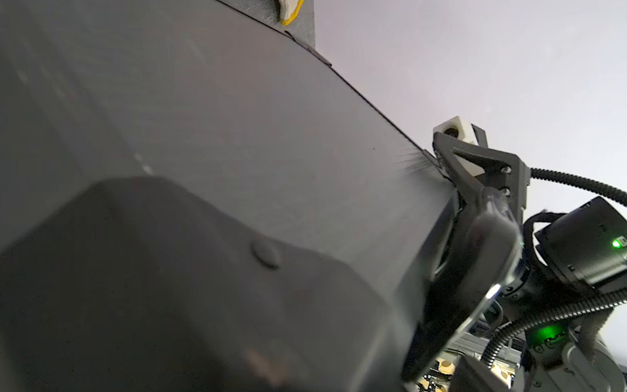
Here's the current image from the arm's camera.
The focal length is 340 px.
Depth check: which is nearer the camera, the spot at pixel (x=601, y=279) or the spot at pixel (x=602, y=161)? The spot at pixel (x=601, y=279)
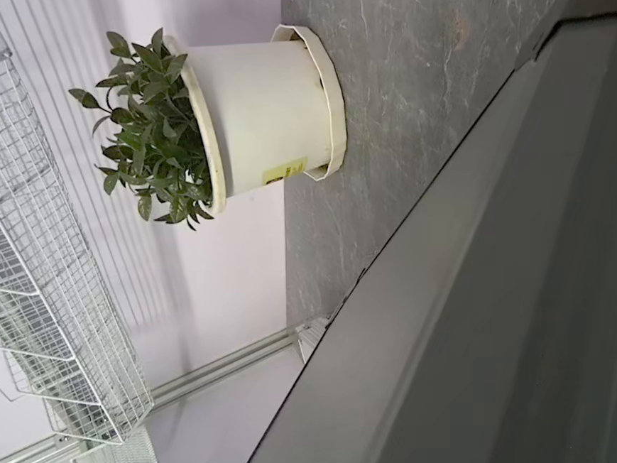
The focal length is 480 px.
Depth check: which is nearer the camera, the spot at pixel (x=164, y=139) or the spot at pixel (x=128, y=200)? The spot at pixel (x=164, y=139)
